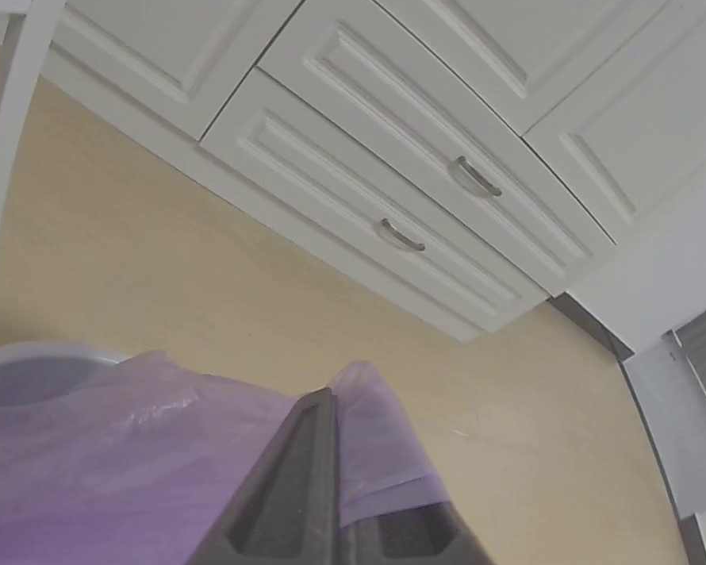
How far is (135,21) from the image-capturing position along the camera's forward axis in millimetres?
475

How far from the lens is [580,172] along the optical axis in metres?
0.668

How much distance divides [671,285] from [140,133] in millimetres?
2258

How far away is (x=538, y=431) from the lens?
3.616 feet

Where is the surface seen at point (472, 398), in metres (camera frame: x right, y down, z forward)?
(0.279, 0.280, 0.966)

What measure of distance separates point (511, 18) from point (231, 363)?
24.94 inches

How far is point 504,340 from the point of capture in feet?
4.139

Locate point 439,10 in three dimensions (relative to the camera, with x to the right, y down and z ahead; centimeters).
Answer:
(12.4, -36.3, 47.3)

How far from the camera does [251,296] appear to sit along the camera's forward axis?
26.55 inches

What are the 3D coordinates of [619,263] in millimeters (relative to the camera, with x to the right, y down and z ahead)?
(1161, -36, 1628)

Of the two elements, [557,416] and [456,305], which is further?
[557,416]

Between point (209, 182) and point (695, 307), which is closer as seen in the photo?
point (209, 182)

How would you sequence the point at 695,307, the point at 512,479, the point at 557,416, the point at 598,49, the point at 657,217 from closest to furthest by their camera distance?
the point at 598,49, the point at 657,217, the point at 512,479, the point at 557,416, the point at 695,307

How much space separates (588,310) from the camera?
1.857 m

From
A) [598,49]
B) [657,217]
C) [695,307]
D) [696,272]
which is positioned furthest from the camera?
[695,307]

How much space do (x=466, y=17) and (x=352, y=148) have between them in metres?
0.271

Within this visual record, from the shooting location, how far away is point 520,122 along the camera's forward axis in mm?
600

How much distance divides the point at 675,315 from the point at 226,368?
2364mm

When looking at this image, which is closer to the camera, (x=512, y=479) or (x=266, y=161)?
(x=266, y=161)

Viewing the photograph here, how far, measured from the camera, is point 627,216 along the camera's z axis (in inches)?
29.19

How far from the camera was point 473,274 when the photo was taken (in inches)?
33.78

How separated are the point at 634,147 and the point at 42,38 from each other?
0.841 m

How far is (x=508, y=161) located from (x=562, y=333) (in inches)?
51.94
